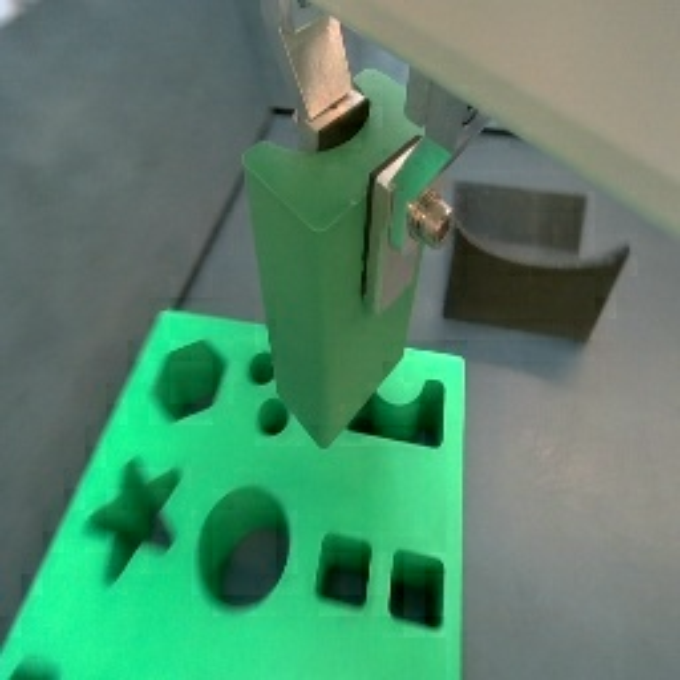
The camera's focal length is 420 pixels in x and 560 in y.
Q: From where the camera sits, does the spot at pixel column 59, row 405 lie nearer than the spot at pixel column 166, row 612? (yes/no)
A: no
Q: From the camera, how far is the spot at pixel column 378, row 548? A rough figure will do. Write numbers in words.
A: twenty-three centimetres
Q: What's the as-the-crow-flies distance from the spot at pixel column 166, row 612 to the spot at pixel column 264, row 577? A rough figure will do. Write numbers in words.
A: seven centimetres
